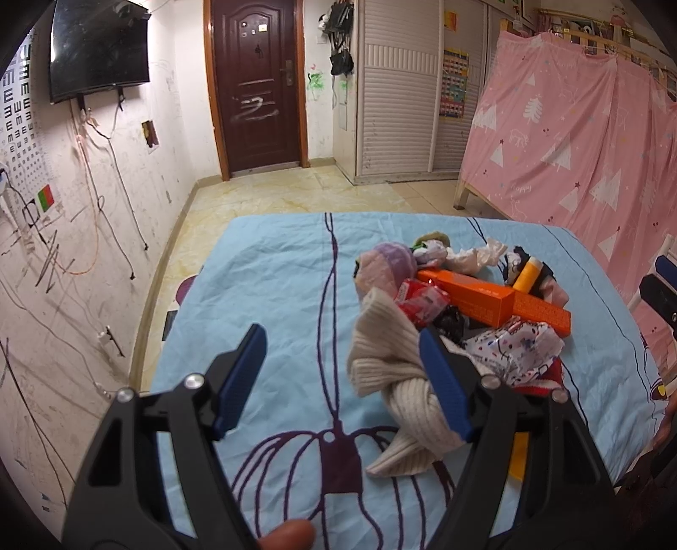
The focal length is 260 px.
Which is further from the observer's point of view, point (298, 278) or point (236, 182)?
point (236, 182)

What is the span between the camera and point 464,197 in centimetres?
185.1

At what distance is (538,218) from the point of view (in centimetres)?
119.6

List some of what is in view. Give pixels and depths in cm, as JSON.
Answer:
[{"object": "red crinkly wrapper", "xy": [421, 298], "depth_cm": 16.2}, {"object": "blue bed sheet", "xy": [271, 271], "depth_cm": 26.2}, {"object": "cream knitted scarf", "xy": [394, 360], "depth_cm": 14.0}, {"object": "yellow tube", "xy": [525, 275], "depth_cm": 20.9}]

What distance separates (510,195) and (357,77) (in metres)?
1.369

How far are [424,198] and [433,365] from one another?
7.041 feet

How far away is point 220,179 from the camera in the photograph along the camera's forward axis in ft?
7.721

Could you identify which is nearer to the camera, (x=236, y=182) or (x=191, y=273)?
(x=191, y=273)

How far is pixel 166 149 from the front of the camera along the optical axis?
4.885 feet

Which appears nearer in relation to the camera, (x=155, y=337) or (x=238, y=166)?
(x=155, y=337)

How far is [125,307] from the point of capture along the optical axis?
849 mm

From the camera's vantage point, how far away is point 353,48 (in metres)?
1.422

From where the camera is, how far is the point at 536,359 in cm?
13.1

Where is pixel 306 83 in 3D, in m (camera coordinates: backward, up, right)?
(-1.985, 1.716, -0.336)

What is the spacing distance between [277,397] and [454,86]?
102.92 inches

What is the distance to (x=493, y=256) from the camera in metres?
0.233

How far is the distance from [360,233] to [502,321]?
198 millimetres

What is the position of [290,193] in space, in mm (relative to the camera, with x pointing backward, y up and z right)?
(-2076, 606, -434)
